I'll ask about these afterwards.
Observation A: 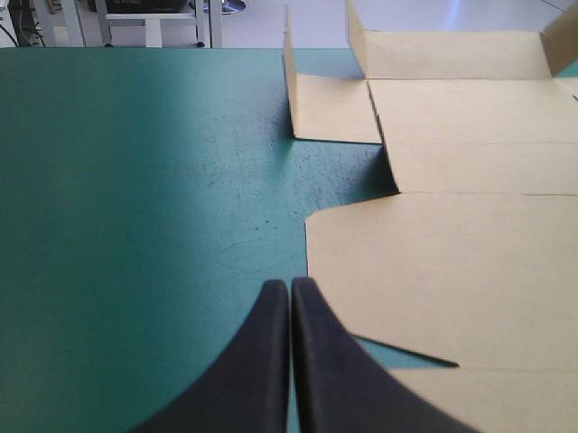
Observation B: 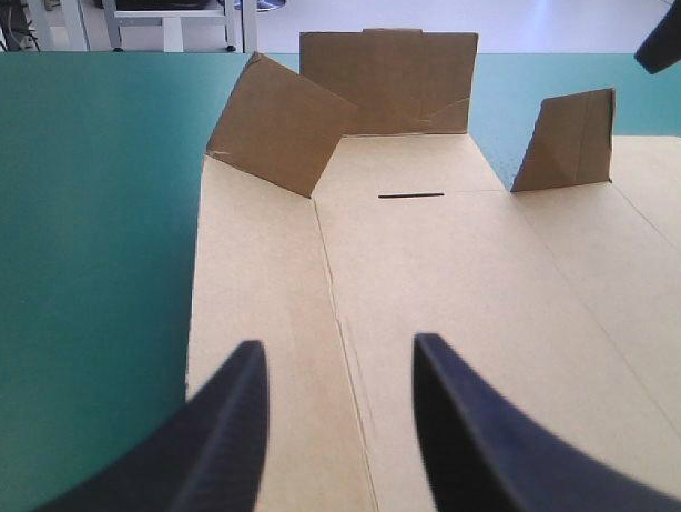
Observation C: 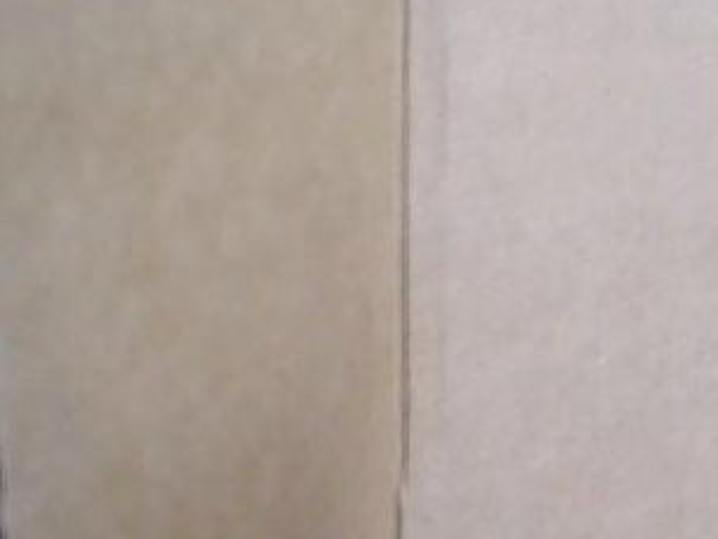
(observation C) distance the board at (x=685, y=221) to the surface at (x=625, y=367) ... 2.8cm
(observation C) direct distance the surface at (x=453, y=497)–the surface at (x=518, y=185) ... 5.2cm
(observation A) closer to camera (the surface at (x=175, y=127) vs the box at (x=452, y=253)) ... the box at (x=452, y=253)
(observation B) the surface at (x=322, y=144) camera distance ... 44.2cm
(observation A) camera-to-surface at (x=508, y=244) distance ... 40.5cm
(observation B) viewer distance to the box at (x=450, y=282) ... 40.6cm
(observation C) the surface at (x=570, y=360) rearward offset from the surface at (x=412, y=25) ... 3.0cm
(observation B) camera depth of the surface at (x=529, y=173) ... 49.8cm
